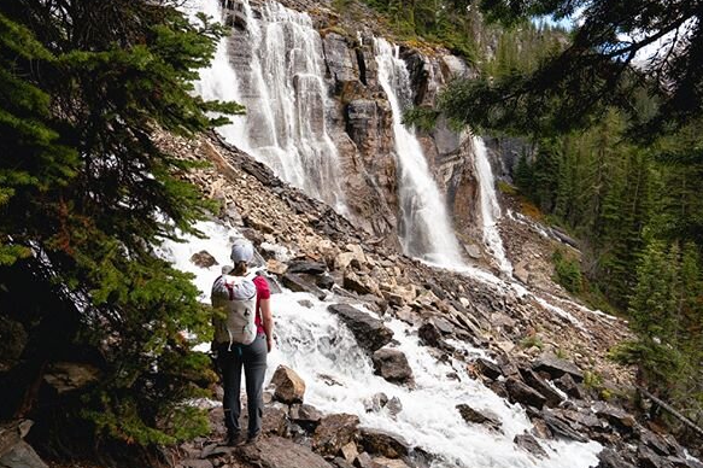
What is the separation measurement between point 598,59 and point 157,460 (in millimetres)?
5268

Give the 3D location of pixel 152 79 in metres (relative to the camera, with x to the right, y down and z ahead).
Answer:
(-1.21, -0.94, 2.90)

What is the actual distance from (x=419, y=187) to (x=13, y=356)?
29.0 meters

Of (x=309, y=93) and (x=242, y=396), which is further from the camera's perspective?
(x=309, y=93)

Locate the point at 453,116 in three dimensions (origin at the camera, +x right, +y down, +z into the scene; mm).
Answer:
(1171, -1339, 5384)

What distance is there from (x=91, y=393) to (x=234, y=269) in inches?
80.5

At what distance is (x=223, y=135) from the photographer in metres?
22.0

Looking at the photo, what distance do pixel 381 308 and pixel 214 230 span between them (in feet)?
15.3

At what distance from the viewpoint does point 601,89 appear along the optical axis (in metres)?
4.69

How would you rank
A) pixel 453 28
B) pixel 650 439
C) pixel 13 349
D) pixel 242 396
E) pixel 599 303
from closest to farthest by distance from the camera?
pixel 13 349
pixel 242 396
pixel 650 439
pixel 599 303
pixel 453 28

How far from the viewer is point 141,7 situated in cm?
362

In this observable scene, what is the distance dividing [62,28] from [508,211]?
1737 inches

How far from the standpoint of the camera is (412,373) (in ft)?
30.0

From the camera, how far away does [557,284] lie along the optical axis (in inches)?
1421

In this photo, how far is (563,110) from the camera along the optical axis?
5.06 meters

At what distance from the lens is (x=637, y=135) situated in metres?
5.32

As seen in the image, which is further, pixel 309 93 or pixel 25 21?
pixel 309 93

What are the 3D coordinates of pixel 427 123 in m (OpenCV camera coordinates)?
(0.91, -1.32, 5.66)

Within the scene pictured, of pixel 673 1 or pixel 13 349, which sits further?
pixel 673 1

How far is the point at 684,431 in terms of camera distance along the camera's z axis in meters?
14.7

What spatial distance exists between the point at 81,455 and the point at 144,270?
1.65 metres

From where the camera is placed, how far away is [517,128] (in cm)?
537

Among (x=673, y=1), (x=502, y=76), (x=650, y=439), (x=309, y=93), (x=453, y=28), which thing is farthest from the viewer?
(x=453, y=28)
